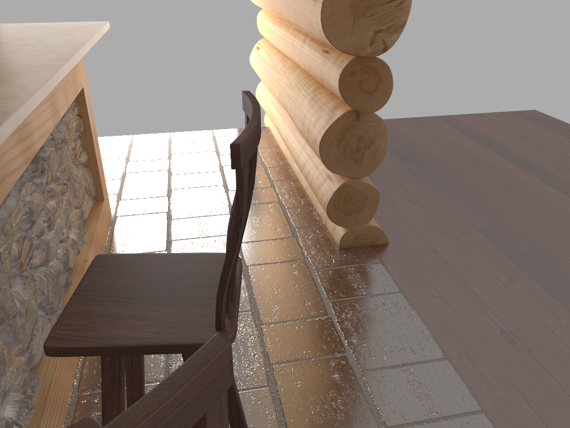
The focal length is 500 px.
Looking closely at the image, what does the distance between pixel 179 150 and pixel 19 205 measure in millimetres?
2960

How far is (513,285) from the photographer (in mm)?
2749

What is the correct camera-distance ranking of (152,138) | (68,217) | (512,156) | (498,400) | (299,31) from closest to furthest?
(498,400)
(68,217)
(299,31)
(512,156)
(152,138)

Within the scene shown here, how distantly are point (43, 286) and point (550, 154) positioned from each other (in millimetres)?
4390

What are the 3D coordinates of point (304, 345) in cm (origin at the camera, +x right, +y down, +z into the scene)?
(9, 62, 232)

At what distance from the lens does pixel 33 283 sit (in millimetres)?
1868

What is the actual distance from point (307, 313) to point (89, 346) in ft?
5.11

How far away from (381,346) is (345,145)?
1.12m

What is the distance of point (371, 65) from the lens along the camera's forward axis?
256 cm

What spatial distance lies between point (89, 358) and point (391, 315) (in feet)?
4.79

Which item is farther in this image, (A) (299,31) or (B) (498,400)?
(A) (299,31)

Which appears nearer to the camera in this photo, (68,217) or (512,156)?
(68,217)

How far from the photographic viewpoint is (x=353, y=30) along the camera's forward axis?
243 centimetres

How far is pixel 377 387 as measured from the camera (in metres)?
2.09

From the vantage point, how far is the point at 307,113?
10.1ft

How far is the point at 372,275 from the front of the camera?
283cm

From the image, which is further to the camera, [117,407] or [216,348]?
[117,407]

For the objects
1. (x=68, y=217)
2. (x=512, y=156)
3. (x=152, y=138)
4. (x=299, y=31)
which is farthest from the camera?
(x=152, y=138)

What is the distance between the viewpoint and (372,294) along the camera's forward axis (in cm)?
267

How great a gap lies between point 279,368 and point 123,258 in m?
1.06

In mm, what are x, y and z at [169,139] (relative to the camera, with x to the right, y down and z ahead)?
(-1168, -753, 5006)

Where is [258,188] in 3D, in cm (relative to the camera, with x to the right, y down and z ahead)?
(-21, -20, 392)

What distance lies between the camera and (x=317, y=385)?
2106 millimetres
